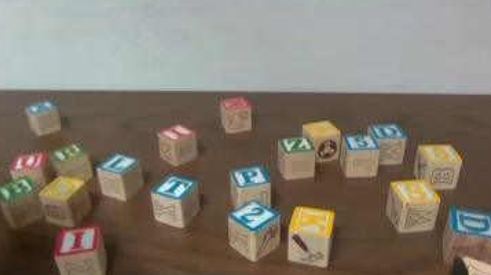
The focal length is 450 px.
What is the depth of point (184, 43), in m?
0.607
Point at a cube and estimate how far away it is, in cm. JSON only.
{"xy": [310, 242], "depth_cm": 32.4}
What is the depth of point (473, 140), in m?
0.487
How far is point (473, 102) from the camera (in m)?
0.572
